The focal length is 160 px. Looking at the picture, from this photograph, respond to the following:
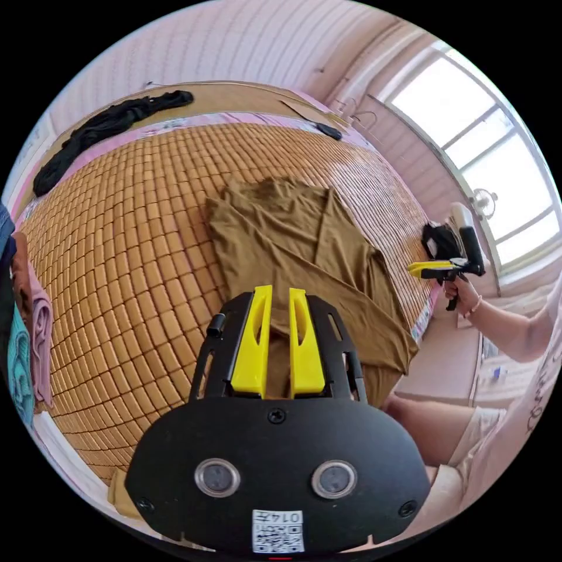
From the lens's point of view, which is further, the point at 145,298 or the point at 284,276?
the point at 284,276

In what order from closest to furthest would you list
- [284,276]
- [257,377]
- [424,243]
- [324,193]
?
[257,377] < [284,276] < [324,193] < [424,243]

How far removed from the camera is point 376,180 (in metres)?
0.519

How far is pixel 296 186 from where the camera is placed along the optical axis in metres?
0.313

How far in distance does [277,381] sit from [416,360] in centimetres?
144.9

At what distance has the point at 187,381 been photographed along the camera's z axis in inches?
6.19

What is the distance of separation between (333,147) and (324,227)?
0.465m

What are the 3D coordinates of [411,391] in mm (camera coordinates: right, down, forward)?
(907, 742, 804)

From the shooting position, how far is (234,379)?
62 millimetres

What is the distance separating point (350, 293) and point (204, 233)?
25.8 cm

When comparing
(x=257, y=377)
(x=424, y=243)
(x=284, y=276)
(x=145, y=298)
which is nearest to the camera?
(x=257, y=377)

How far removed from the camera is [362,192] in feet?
1.412

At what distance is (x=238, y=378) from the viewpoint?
6.2 cm

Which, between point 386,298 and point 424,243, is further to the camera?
point 424,243

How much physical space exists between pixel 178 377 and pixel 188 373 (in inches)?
0.58

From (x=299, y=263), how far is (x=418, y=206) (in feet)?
3.139

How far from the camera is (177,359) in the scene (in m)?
0.161

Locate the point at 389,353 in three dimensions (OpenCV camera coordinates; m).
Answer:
(0.224, 0.141, 0.288)

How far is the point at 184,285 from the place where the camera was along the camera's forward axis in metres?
0.189

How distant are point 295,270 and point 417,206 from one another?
3.109 feet

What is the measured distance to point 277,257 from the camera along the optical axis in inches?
9.78

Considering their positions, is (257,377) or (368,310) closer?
(257,377)

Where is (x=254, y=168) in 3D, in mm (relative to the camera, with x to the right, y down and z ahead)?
(-61, -249, 291)
